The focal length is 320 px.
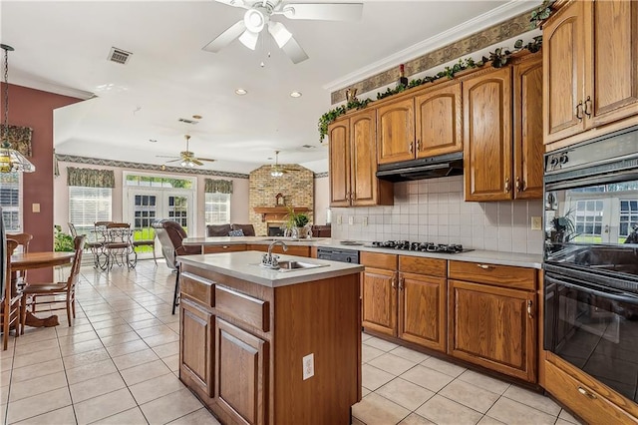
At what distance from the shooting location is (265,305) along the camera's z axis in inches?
59.0

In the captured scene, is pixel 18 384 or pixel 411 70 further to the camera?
pixel 411 70

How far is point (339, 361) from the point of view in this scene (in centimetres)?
175

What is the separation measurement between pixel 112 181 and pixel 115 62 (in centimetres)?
542

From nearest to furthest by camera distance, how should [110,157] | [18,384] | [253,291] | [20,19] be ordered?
[253,291]
[18,384]
[20,19]
[110,157]

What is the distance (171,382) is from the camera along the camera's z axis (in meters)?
2.30

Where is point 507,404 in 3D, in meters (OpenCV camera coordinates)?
(1.19, 1.20, 2.03)

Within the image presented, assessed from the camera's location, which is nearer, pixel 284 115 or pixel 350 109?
pixel 350 109

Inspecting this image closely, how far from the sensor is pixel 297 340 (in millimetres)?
1556

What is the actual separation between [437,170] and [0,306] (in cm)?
413

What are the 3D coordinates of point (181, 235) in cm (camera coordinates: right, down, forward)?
(-211, 36, 498)

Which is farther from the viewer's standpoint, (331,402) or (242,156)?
(242,156)

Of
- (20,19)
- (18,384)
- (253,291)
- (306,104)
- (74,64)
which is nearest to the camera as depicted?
(253,291)

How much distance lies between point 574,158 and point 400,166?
1489mm

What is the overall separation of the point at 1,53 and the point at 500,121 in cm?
489

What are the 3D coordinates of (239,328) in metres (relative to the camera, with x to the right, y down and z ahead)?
(-0.41, 0.60, 1.68)

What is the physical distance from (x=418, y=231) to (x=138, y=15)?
3247mm

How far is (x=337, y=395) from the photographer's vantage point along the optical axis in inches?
68.3

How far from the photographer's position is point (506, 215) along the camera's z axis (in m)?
2.75

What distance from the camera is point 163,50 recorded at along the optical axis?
3.33 meters

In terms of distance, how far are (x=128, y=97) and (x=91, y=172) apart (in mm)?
4208

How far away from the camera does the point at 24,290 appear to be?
319 centimetres

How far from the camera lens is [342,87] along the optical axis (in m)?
4.17
